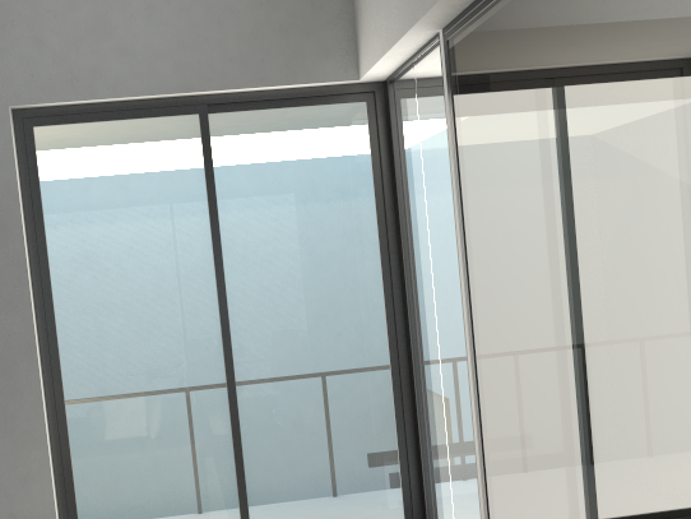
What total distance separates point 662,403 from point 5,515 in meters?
3.99

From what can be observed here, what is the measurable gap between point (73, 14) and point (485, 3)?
8.37 feet

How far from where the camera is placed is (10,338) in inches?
232

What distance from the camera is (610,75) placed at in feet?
10.6

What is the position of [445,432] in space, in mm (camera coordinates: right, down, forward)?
(504, 873, 5653)

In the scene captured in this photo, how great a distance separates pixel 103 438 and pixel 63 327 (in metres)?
0.64

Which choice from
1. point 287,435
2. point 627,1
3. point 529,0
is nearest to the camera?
point 627,1

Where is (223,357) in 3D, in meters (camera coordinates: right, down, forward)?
(-0.67, 0.54, 6.17)

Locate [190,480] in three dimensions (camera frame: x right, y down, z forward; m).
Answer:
(-0.85, 1.21, 6.13)

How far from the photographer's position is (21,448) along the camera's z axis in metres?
5.89

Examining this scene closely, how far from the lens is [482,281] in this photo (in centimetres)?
471

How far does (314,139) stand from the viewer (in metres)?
6.28

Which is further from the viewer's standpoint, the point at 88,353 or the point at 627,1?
the point at 88,353

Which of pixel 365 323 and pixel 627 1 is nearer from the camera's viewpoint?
pixel 627 1

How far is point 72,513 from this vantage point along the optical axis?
603cm

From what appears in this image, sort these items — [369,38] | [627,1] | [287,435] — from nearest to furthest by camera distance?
1. [627,1]
2. [369,38]
3. [287,435]

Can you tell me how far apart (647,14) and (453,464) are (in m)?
3.06

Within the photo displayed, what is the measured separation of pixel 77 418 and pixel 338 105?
87.7 inches

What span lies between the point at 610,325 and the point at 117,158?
136 inches

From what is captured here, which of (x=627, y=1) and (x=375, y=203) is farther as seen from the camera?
(x=375, y=203)

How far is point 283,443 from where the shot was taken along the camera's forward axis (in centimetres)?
624

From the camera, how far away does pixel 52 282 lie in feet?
19.8

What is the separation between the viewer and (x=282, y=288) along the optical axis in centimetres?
625
